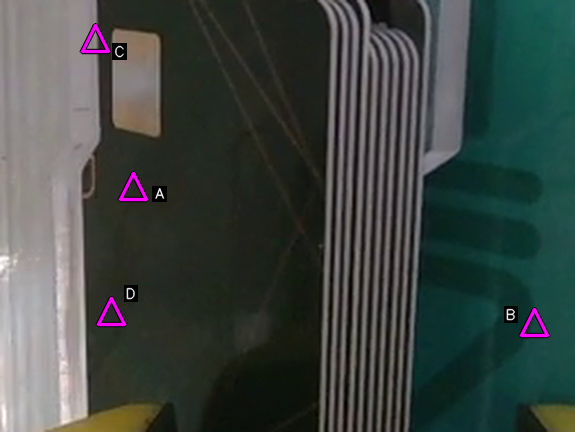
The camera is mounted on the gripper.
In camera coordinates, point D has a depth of 9.7 centimetres.
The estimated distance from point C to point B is 5.4 centimetres.
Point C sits 9.1 centimetres from the camera.
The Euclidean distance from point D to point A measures 1.5 centimetres.
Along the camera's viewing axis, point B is 8.6 centimetres out.
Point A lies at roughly 9.1 centimetres from the camera.
